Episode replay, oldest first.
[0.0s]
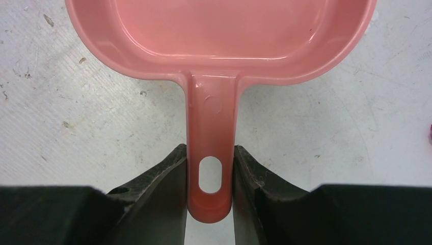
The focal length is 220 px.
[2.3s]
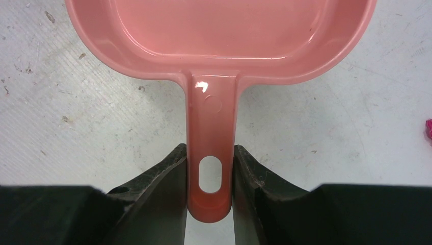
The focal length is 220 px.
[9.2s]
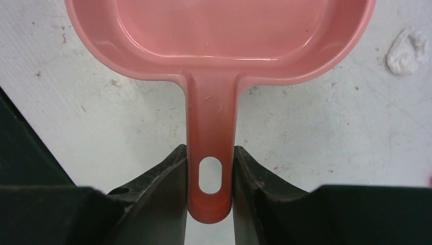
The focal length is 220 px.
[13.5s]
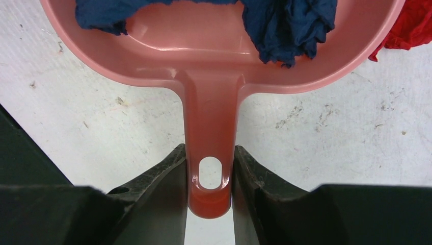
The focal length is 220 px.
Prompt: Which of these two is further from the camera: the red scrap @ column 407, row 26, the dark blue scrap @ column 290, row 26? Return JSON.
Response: {"result": "red scrap"}

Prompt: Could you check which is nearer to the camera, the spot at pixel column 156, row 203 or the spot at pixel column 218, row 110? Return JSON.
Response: {"result": "spot at pixel column 156, row 203"}

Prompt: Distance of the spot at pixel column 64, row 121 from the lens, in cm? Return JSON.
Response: {"result_cm": 20}

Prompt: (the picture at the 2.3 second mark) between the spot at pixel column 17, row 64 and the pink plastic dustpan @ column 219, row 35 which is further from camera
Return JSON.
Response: {"result": "spot at pixel column 17, row 64"}

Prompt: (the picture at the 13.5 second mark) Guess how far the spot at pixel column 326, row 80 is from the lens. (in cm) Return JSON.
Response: {"result_cm": 10}

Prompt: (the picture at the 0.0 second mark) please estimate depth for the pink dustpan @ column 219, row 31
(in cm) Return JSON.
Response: {"result_cm": 12}

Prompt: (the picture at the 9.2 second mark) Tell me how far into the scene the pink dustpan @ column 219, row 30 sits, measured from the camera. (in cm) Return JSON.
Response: {"result_cm": 12}

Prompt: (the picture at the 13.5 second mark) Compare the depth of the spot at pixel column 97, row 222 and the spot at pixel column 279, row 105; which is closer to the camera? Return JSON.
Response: {"result": "spot at pixel column 97, row 222"}

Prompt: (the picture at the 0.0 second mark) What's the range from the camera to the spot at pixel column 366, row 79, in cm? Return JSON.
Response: {"result_cm": 25}

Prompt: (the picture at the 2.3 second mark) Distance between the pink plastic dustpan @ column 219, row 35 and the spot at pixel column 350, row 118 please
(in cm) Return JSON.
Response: {"result_cm": 22}

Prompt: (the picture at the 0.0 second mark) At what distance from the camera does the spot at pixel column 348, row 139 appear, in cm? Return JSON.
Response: {"result_cm": 26}

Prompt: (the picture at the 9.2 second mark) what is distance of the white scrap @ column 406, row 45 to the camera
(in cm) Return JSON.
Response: {"result_cm": 24}

